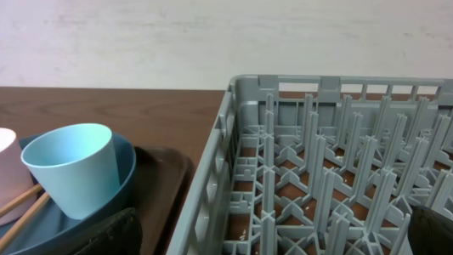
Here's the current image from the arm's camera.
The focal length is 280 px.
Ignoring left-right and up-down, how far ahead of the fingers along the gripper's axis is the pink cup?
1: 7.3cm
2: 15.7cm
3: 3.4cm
2
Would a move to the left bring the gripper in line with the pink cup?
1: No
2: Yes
2
